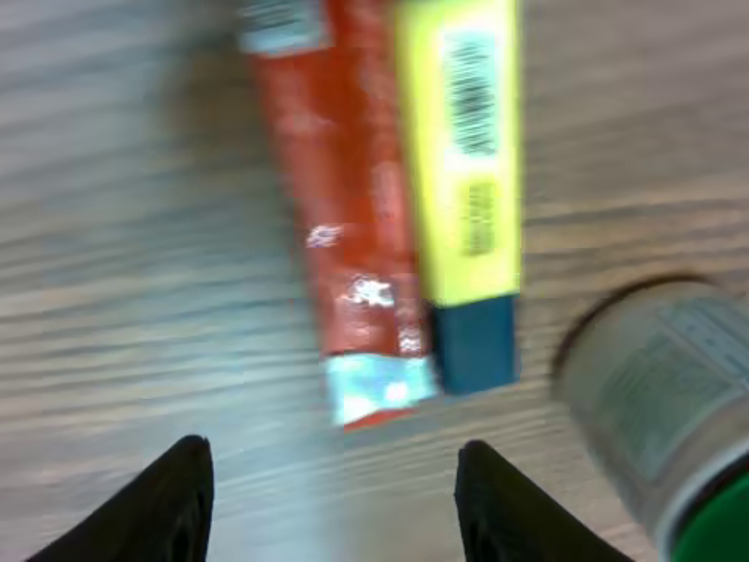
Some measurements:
- Suppose the green-lidded can seen at (697, 407) gets bumped rightward in the photo. Does that move it toward the centre?
= no
- Tap the green-lidded can seen at (697, 407) on its left side, camera view. Does the green-lidded can seen at (697, 407) end up farther or closer, relative to the red packet seen at (352, 201)?
= farther
